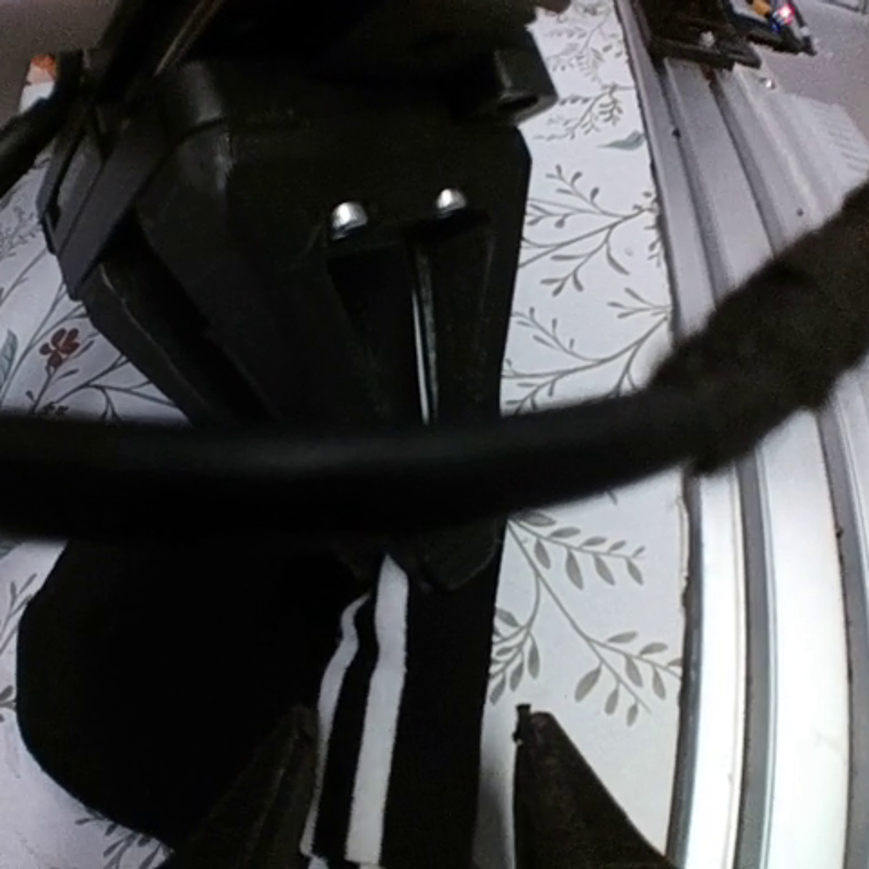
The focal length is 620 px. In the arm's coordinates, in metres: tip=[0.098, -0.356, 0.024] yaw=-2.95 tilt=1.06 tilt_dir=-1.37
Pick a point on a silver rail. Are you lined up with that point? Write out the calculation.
Silver rail: pixel (857, 544)
Going straight down, the gripper lands at: (419, 746)
Error right in the picture ≈ 0.110 m
Error up in the picture ≈ 0.037 m
Picture right, in the arm's axes = (cos(yaw), sin(yaw)) = (cos(-2.95), sin(-2.95)) = (-0.982, -0.190)
Picture up, in the arm's axes = (-sin(yaw), cos(yaw)) = (0.190, -0.982)
Move = error right × picture right + error up × picture up = 0.110 × (-0.982, -0.190) + 0.037 × (0.190, -0.982) = (-0.101, -0.057) m
New position = tip + move = (0.098, -0.356) + (-0.101, -0.057) = (-0.003, -0.413) m
Length of the move = √((-0.101)² + (-0.057)²) = 0.116 m
Lined up (within 0.02 m)? 0.116 ≥ 0.02, so no
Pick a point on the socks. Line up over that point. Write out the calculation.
Socks: pixel (152, 708)
Going straight down, the gripper lands at: (419, 746)
Error right in the picture ≈ -0.055 m
Error up in the picture ≈ 0.006 m
Picture right, in the arm's axes = (cos(yaw), sin(yaw)) = (cos(-2.95), sin(-2.95)) = (-0.982, -0.190)
Picture up, in the arm's axes = (-sin(yaw), cos(yaw)) = (0.190, -0.982)
Move = error right × picture right + error up × picture up = -0.055 × (-0.982, -0.190) + 0.006 × (0.190, -0.982) = (0.055, 0.005) m
New position = tip + move = (0.098, -0.356) + (0.055, 0.005) = (0.153, -0.351) m
Length of the move = √(0.055² + 0.005²) = 0.055 m
Lined up already (within 0.02 m)? 0.055 ≥ 0.02, so no
